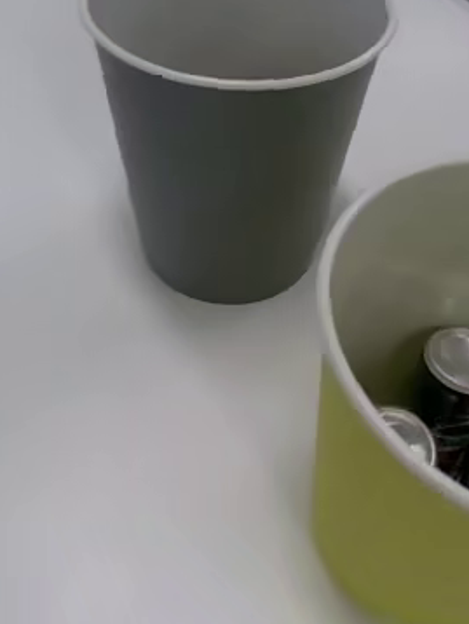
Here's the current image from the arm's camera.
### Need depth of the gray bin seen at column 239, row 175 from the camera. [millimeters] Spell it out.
Four hundred forty-four millimetres.

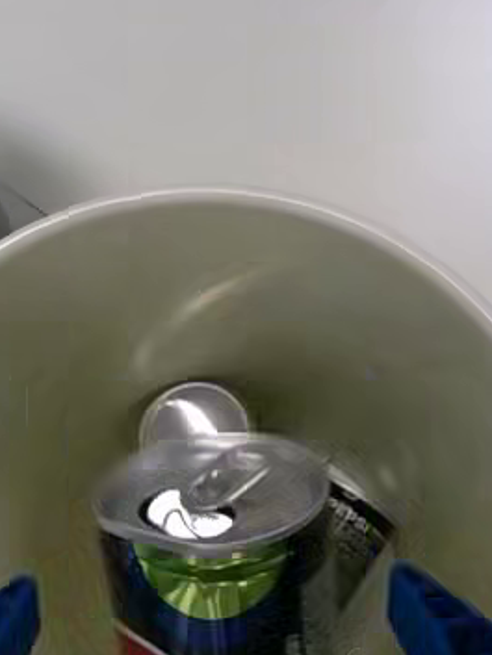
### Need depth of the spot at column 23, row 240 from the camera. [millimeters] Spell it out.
Two hundred eighteen millimetres.

